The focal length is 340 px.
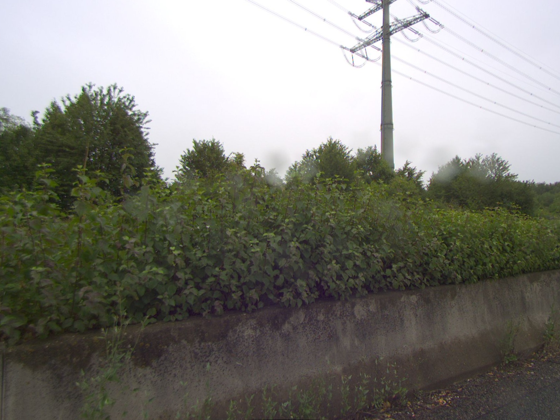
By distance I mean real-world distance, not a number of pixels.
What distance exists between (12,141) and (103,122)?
19.9 feet

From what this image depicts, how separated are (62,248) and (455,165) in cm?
5202

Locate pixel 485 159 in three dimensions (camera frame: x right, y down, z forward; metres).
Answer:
(24.66, -5.88, 40.80)

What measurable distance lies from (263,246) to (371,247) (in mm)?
1098

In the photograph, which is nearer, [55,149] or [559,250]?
[559,250]

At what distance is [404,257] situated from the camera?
314 centimetres

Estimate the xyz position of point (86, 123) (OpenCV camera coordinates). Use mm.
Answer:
(-13251, -5736, 24040)

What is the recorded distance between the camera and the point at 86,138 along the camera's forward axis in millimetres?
23880

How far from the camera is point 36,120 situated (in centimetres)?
2906

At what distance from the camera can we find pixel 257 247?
2.84 m

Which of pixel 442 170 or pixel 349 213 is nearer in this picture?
pixel 349 213

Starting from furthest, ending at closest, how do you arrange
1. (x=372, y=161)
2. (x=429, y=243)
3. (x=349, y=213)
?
(x=372, y=161), (x=429, y=243), (x=349, y=213)

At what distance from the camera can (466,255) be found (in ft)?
11.9

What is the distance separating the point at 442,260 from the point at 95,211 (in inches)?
114

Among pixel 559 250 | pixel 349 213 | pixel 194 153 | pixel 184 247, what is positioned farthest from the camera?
pixel 194 153

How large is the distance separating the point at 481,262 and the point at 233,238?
2.67 meters

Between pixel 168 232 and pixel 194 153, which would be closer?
pixel 168 232

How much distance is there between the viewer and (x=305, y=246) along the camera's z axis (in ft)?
8.87

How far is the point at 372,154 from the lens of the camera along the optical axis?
42.9 meters

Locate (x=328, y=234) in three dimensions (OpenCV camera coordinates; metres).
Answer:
(0.42, 0.21, 3.01)

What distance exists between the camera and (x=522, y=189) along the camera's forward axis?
144 feet

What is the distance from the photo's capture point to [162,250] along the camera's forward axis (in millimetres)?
2698

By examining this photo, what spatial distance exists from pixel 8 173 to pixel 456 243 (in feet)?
94.5
